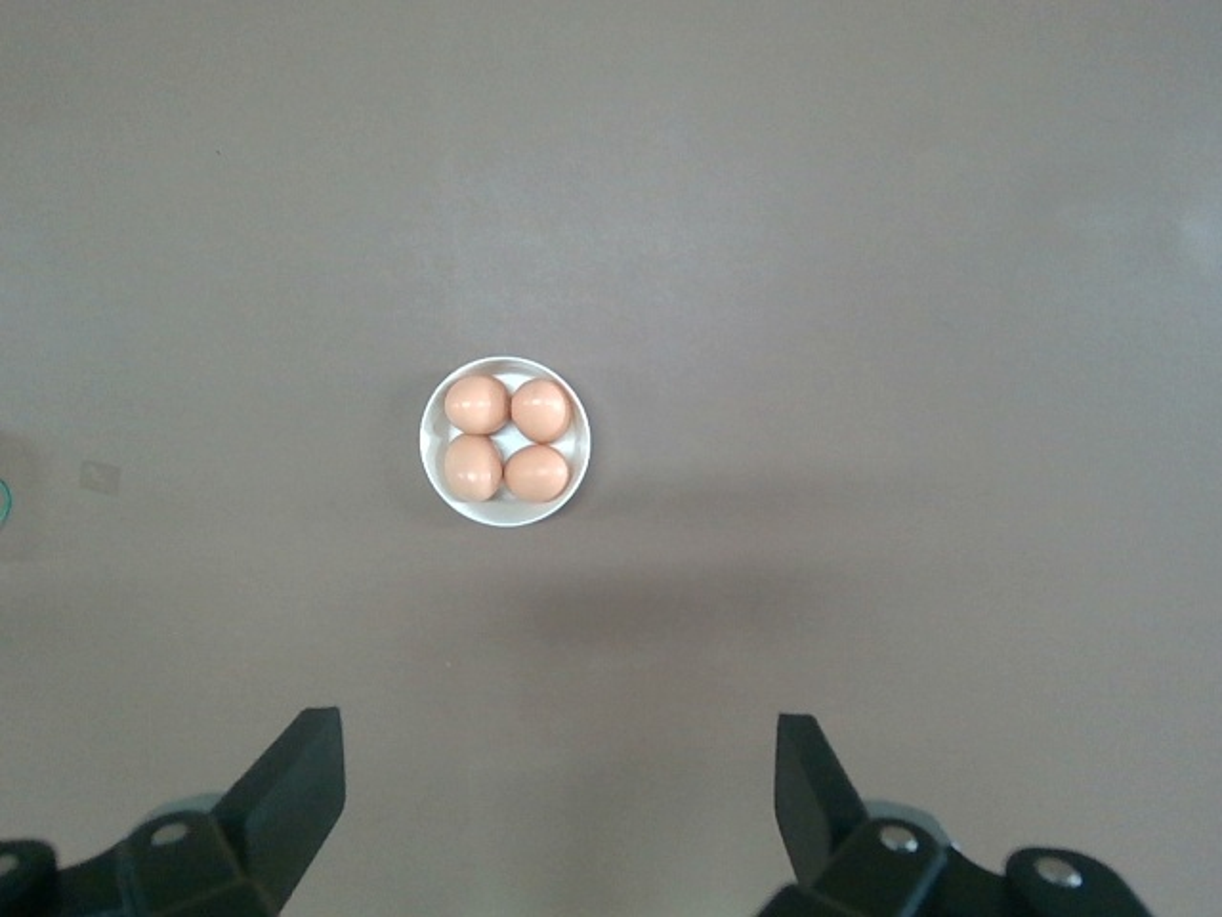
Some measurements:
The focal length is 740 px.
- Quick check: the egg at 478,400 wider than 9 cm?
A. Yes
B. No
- B.
